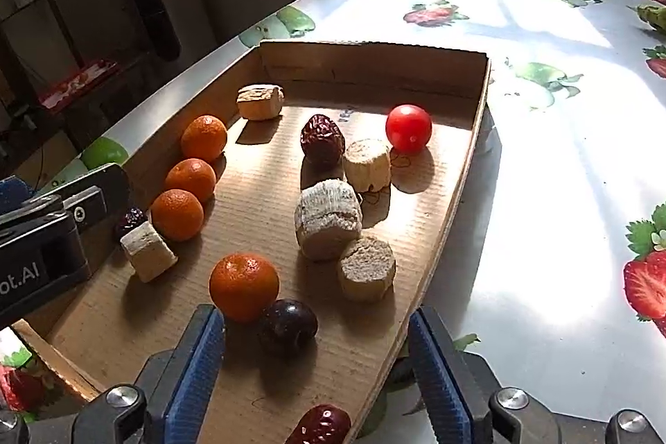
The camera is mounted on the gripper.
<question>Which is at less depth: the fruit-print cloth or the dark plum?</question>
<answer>That would be the dark plum.</answer>
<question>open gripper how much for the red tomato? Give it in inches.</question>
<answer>Approximately 1.2 inches.</answer>
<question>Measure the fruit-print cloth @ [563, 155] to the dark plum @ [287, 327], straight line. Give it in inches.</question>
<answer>About 7.8 inches apart.</answer>
